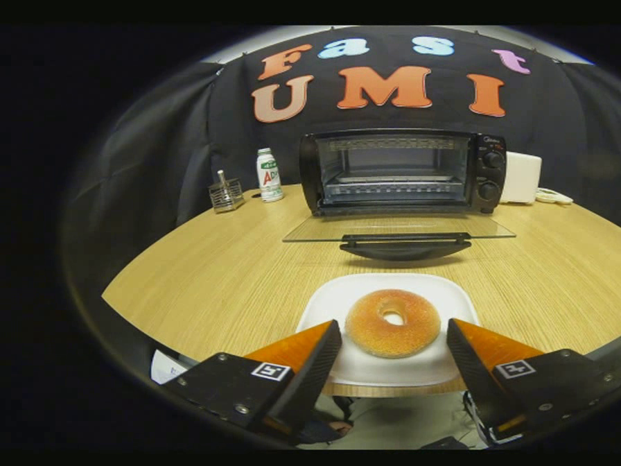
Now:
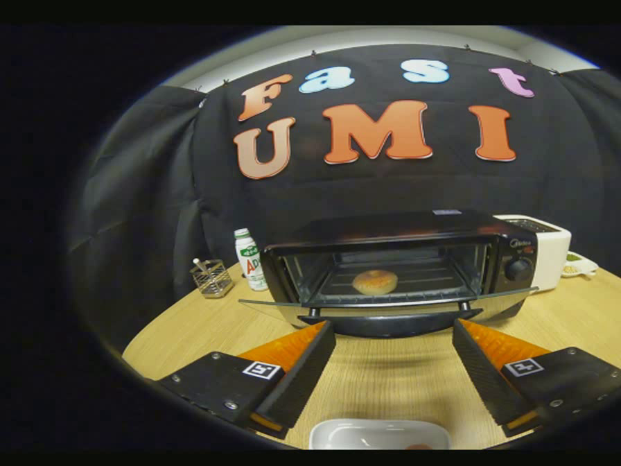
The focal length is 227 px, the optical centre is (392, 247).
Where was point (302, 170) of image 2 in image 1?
[315, 114]
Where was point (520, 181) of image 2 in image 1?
[508, 133]
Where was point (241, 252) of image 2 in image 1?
[261, 165]
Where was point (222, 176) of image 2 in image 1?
[234, 125]
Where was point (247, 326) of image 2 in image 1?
[262, 228]
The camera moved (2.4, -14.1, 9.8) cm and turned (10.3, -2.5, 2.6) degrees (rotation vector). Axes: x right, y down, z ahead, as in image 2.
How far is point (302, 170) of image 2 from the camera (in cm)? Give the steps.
In image 1: (315, 114)
Lens distortion: too large to triangulate
Depth by eye ≈ 73.0 cm
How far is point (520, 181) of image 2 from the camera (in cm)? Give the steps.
In image 1: (508, 133)
Lens distortion: too large to triangulate
Depth by eye ≈ 69.5 cm
